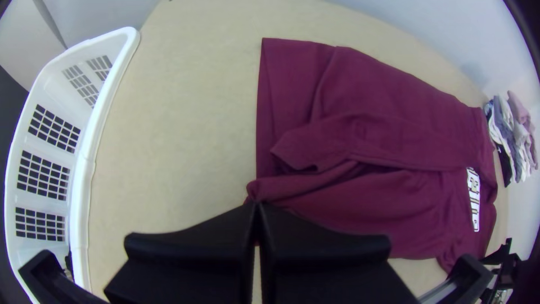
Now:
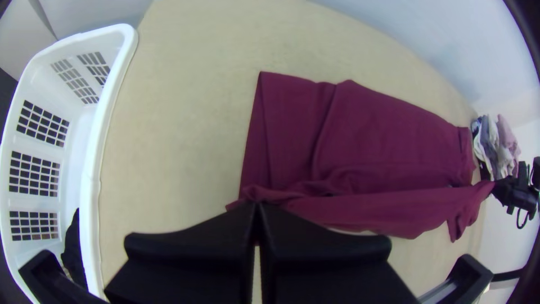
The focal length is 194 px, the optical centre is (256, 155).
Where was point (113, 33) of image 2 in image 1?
[118, 36]
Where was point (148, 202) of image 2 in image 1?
[137, 182]
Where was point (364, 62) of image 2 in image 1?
[361, 44]
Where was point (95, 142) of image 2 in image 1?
[94, 125]
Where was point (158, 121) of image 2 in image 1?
[153, 104]
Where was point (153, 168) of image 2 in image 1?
[144, 147]
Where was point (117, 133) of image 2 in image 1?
[115, 118]
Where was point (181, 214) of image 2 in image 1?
[169, 194]
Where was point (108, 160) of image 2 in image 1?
[104, 143]
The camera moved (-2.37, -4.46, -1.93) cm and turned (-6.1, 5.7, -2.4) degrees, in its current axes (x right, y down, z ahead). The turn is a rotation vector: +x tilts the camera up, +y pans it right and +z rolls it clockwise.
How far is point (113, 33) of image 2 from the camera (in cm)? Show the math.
Same point in image 1: (118, 36)
Lens distortion: too large to triangulate
Depth by eye ≈ 18.9 cm
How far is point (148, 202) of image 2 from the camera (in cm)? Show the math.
Same point in image 1: (137, 182)
Lens distortion: too large to triangulate
Depth by eye ≈ 17.5 cm
